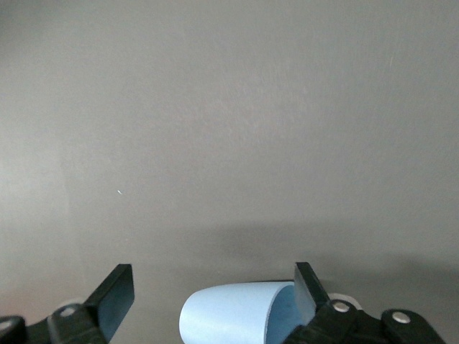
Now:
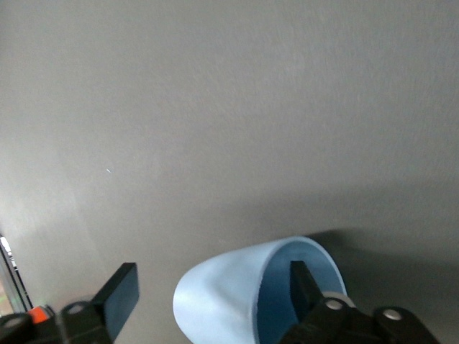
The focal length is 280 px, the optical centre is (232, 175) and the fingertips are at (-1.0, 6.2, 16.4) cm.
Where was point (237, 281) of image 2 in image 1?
[247, 310]
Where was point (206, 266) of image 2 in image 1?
[216, 292]
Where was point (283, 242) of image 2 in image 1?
[286, 284]
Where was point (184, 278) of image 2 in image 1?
[193, 299]
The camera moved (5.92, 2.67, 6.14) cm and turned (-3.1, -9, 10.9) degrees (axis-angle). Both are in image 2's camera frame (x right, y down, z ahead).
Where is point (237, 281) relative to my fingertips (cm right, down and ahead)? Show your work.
Match in image 1: (247, 310)
Lens distortion: small
Without the rotation = (247, 310) rotated by (3.1, 9, -10.9) degrees = (315, 286)
Disparity in x = 315 − 237 = 78 px
Pixels from centre = 315 − 232 = 83 px
Depth = (focal length × move right − pixels from centre × move ahead) / disparity = (280 × 5.92 − 83 × 6.14) / 78 = (1657.6 − 509.62) / 78 = 1147.98 / 78 = 14.7 cm
Right of the camera = (x − centre x) × depth / focal length = (237 − 232) × 14.7 / 280 = 0.3 cm
Down from the camera = (y − centre y) × depth / focal length = (281 − 175) × 14.7 / 280 = 5.6 cm
From the fingertips = (right, down, depth) − fingertips = (0.3, 5.6, 14.7) − (-1.0, 6.2, 16.4) = (1.3, -0.6, -1.7) cm
Would the fingertips close on that exact spot? yes
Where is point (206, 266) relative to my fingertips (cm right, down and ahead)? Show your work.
Match in image 1: (216, 292)
Lens distortion: small
Without the rotation = (216, 292) rotated by (3.1, 9, -10.9) degrees = (281, 272)
Disparity in x = 281 − 206 = 75 px
Pixels from centre = 281 − 232 = 49 px
Depth = (focal length × move right − pixels from centre × move ahead) / disparity = (280 × 5.92 − 49 × 6.14) / 75 = (1657.6 − 300.86) / 75 = 1356.74 / 75 = 18.1 cm
Right of the camera = (x − centre x) × depth / focal length = (206 − 232) × 18.1 / 280 = -1.7 cm
Down from the camera = (y − centre y) × depth / focal length = (266 − 175) × 18.1 / 280 = 5.9 cm
From the fingertips = (right, down, depth) − fingertips = (-1.7, 5.9, 18.1) − (-1.0, 6.2, 16.4) = (-0.7, -0.3, 1.7) cm
Would the fingertips close on that exact spot? no
